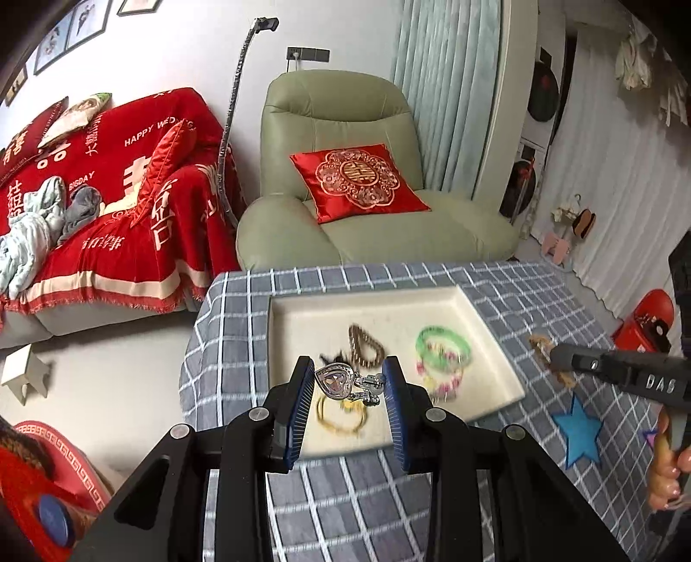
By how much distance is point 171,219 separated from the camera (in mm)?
617

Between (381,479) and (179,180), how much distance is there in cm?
81.8

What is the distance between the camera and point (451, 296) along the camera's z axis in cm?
41.1

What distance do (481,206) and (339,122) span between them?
28.36 inches

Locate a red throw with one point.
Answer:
(108, 195)

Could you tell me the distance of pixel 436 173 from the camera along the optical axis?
1.214m

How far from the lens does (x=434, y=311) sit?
1.311 ft

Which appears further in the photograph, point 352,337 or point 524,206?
point 524,206

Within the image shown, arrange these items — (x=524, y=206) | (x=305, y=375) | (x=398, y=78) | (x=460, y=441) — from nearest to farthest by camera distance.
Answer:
1. (x=460, y=441)
2. (x=305, y=375)
3. (x=398, y=78)
4. (x=524, y=206)

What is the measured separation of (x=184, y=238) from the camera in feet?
2.185

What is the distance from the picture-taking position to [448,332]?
1.193 feet

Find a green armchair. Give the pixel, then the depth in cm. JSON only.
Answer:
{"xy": [346, 173], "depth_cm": 87.7}

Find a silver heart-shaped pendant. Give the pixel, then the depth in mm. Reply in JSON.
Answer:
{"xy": [335, 383], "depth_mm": 137}

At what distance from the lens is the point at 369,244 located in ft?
2.390

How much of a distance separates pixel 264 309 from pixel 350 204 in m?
0.575

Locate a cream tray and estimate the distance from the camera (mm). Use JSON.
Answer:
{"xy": [497, 346], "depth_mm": 317}

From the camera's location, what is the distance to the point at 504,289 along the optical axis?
46.3cm

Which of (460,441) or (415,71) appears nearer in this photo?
(460,441)

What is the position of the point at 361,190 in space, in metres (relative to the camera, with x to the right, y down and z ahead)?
(0.044, -0.357, 0.859)

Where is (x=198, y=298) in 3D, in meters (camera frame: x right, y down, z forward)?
(-0.498, 0.007, 0.785)

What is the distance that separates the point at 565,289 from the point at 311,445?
65.5cm
